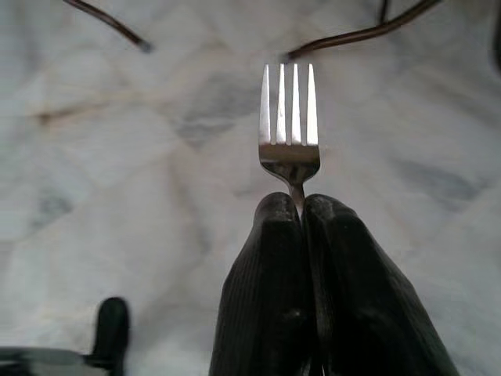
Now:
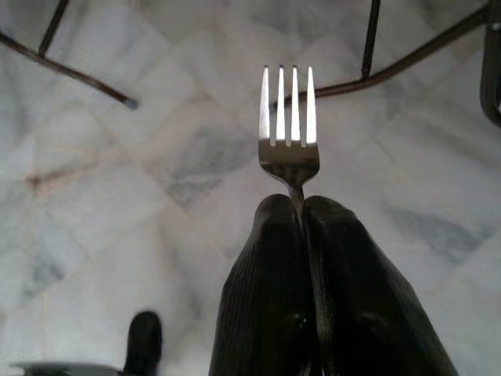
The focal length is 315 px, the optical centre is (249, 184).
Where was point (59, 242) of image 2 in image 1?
[68, 176]
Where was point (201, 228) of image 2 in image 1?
[212, 169]
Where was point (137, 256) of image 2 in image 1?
[147, 193]
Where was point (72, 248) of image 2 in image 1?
[81, 183]
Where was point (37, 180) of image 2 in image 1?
[47, 117]
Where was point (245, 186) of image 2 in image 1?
[256, 131]
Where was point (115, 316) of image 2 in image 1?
[123, 248]
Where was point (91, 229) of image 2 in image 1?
[101, 165]
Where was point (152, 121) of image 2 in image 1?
[165, 65]
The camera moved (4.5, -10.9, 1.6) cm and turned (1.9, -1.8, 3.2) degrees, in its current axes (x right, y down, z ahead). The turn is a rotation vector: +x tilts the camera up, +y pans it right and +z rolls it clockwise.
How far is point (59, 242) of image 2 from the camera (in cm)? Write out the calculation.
In image 1: (68, 176)
Lens distortion: small
Corrected for the turn = (68, 176) rotated by (-1.9, 1.8, -3.2) degrees = (81, 196)
Shift in y = 196 - 242 = -46 px
Pixels from centre = 196 - 184 = 12 px
Depth = (focal length × move down - pixels from centre × move ahead) / shift = (315 × (-10.9) - 12 × 1.6) / (-46) = (-3433.5 - 19.2) / (-46) = -3452.7 / (-46) = 75.1 cm
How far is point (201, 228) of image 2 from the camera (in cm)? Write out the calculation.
In image 1: (212, 169)
Lens distortion: small
Corrected for the turn = (212, 169) rotated by (-1.9, 1.8, -3.2) degrees = (222, 181)
Shift in y = 181 - 228 = -47 px
Pixels from centre = 181 - 184 = -3 px
Depth = (focal length × move down - pixels from centre × move ahead) / shift = (315 × (-10.9) - (-3) × 1.6) / (-47) = (-3433.5 - (-4.8)) / (-47) = -3428.7 / (-47) = 73.0 cm
